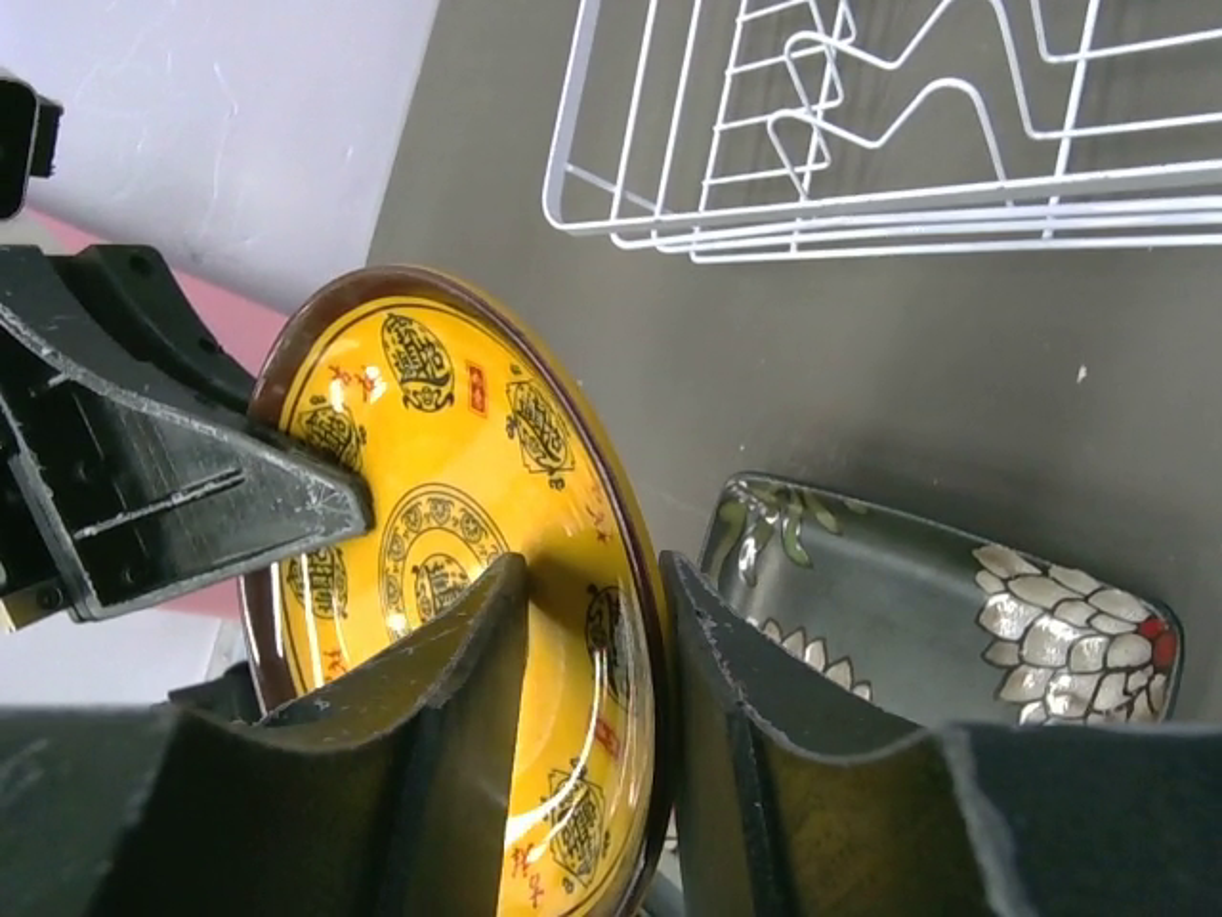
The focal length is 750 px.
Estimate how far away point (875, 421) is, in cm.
34.6
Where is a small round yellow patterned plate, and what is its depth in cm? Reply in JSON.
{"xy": [409, 377], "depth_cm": 16.6}
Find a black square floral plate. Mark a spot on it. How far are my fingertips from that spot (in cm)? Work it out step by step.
Where the fingertips would meet: pixel (592, 566), depth ≈ 14.9 cm
Black square floral plate: pixel (936, 621), depth ≈ 31.1 cm
Ahead = object depth - fingertip depth = 31.1 - 14.9 = 16.2 cm
Right of the fingertips ≈ 14.0 cm
Down from the fingertips ≈ 4.5 cm
Distance = √(ahead² + right² + down²) = √(16.2² + 14.0² + 4.5²) = 21.9 cm
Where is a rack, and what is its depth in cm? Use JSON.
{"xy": [770, 128], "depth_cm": 39.2}
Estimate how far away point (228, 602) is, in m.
0.70
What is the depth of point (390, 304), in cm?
15.6
